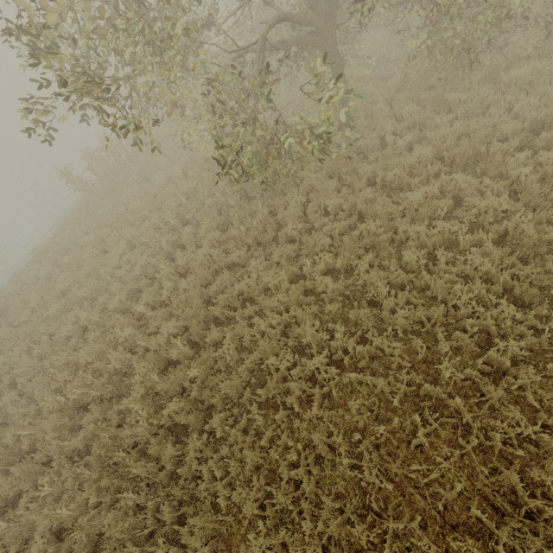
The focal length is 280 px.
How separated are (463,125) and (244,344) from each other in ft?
25.5

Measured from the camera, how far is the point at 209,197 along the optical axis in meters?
9.73

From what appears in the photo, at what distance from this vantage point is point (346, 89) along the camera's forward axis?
8.06m

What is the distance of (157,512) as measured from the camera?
5020mm

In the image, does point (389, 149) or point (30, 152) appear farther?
point (30, 152)

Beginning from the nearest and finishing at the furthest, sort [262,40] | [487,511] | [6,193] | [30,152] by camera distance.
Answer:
[487,511] → [262,40] → [6,193] → [30,152]

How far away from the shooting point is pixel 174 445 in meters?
5.47

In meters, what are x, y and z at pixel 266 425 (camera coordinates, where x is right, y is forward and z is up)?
(-0.19, 5.15, -2.78)

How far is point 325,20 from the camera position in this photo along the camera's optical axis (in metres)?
7.05

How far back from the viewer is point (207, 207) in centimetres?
991

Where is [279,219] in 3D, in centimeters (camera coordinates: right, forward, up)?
(9, 790, 162)

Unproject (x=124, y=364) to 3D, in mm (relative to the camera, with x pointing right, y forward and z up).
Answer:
(-3807, 6941, -2202)

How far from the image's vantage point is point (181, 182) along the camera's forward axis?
1105 cm

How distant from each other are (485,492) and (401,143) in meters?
7.52

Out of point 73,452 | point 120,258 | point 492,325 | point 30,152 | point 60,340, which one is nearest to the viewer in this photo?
point 492,325

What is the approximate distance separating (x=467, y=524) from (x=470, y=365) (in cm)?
210

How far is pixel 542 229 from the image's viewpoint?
5.02 meters

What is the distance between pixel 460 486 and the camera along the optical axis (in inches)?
143

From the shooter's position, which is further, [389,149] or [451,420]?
[389,149]

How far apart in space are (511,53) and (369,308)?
851 centimetres

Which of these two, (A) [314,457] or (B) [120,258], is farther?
(B) [120,258]

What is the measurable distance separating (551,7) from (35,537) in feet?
57.5

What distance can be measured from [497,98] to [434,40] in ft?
7.67
